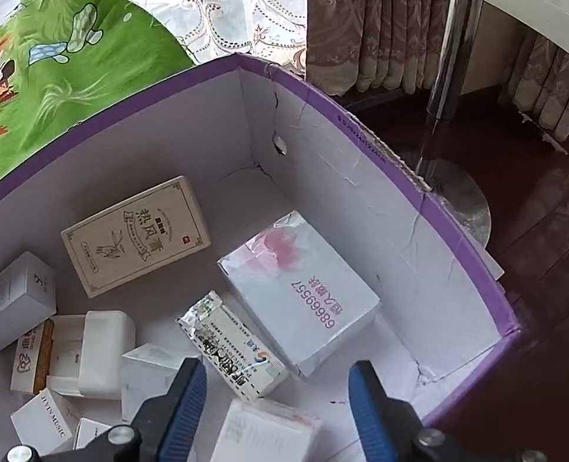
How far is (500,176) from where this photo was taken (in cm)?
103.0

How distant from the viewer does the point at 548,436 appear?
588mm

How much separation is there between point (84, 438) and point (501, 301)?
233mm

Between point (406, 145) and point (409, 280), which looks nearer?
point (409, 280)

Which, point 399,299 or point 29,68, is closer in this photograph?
point 399,299

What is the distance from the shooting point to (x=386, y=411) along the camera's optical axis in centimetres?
8.3

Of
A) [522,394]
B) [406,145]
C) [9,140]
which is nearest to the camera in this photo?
[9,140]

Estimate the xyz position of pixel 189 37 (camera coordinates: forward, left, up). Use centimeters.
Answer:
(73.5, 21.4, 45.5)

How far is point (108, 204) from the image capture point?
0.850 ft

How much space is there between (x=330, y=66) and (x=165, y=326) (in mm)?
889

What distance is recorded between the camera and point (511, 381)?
2.235 ft

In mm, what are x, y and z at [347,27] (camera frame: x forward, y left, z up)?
(823, -162, 532)

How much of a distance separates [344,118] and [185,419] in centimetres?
16.0

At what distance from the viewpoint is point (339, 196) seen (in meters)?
0.23

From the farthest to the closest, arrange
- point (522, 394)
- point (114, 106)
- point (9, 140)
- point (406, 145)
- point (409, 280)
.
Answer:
point (406, 145) > point (522, 394) > point (9, 140) > point (114, 106) > point (409, 280)

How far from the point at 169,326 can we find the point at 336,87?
0.92 metres

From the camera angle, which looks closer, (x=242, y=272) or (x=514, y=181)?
(x=242, y=272)

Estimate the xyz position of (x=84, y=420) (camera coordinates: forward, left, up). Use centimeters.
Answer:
(17.3, 12.3, -11.2)

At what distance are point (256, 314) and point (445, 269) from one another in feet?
0.37

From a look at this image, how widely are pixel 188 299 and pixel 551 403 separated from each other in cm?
89.1

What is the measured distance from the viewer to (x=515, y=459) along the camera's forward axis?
0.06 meters

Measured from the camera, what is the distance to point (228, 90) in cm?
25.1

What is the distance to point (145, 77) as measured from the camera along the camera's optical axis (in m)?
0.24
